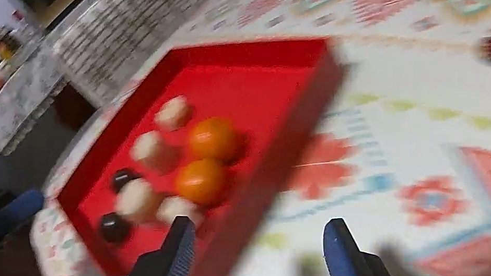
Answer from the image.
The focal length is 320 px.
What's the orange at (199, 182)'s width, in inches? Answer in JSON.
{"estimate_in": 1.3}
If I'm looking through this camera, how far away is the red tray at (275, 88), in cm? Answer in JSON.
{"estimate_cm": 27.8}
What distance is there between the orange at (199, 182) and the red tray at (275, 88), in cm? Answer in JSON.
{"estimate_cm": 11.3}
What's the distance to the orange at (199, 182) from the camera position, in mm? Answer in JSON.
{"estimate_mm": 213}
